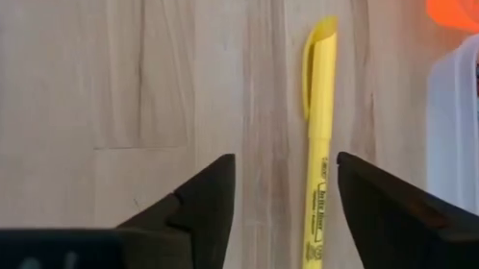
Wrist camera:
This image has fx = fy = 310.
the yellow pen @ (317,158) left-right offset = Right 0.7 in.
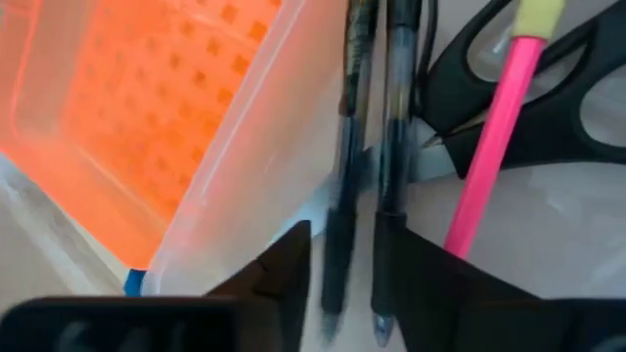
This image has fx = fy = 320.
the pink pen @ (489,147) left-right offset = Right 1.3 in.
